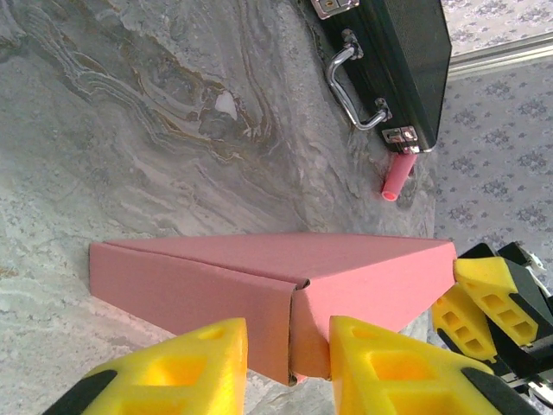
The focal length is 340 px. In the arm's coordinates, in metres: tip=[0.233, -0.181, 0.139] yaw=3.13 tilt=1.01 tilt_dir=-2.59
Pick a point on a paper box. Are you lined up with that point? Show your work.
Paper box: pixel (285, 277)
Spot straight below the gripper: (277, 333)
Offset right in the picture ≈ 0.006 m
Offset up in the picture ≈ 0.015 m
Picture right, in the arm's axes = (cos(yaw), sin(yaw)) = (cos(3.13), sin(3.13)) = (-1.000, 0.012)
Picture up, in the arm's axes = (-sin(yaw), cos(yaw)) = (-0.012, -1.000)
Move = offset right * picture right + offset up * picture up = 0.006 * (-1.000, 0.012) + 0.015 * (-0.012, -1.000) = (-0.006, -0.015) m
Target = tip + move = (0.233, -0.181) + (-0.006, -0.015) = (0.227, -0.196) m
Distance to move = sqrt((-0.006)^2 + (-0.015)^2) = 0.016 m
Lined up (within 0.02 m)? 0.016 < 0.02, so yes
